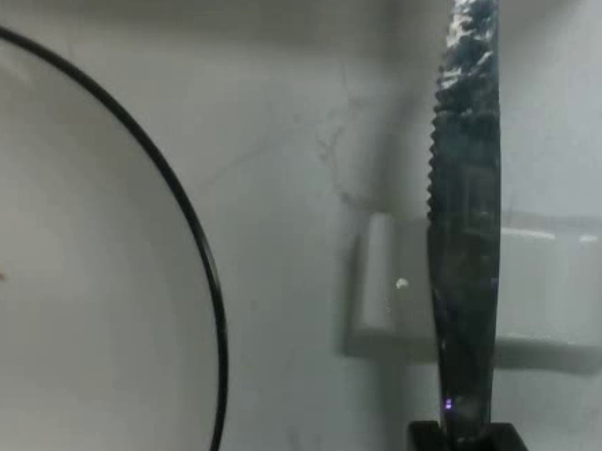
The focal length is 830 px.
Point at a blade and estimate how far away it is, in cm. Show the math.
Location: (465, 176)
Edge pixels: (429, 216), (499, 216)
Size in the image = 499 − 429 = 70 px
Actual size ≈ 1.4 cm
Depth = focal length × actual size / size in the image = 830 × 1.4 / 70 = 16.6 cm
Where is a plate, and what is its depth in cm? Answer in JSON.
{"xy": [58, 359], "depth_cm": 22.3}
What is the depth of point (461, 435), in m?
0.173
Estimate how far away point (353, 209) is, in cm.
23.0
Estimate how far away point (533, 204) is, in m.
0.230
